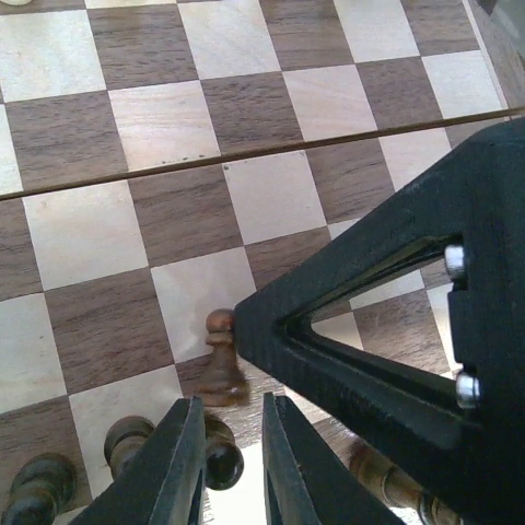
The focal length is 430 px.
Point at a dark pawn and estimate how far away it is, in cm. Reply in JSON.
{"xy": [44, 486], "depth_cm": 9.7}
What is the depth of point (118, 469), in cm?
9.5
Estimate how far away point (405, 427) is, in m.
0.075
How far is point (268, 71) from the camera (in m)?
0.151
